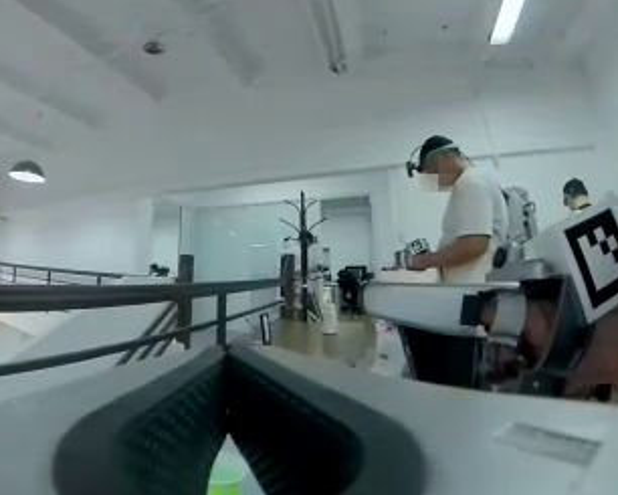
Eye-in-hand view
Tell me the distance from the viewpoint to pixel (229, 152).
3.740 metres

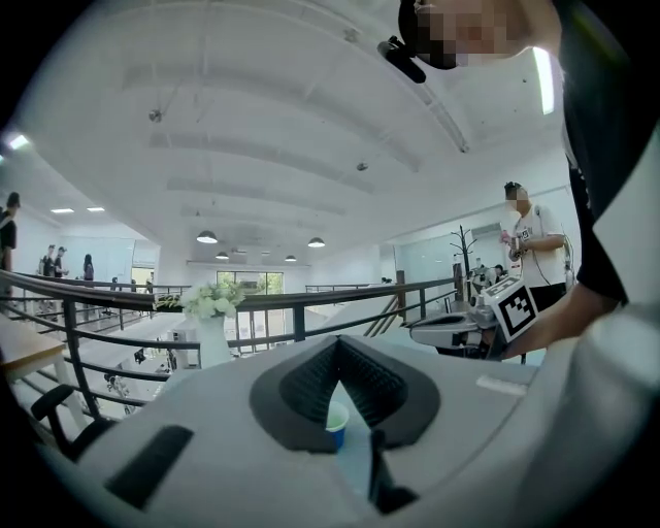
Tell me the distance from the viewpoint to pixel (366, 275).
4.798 metres

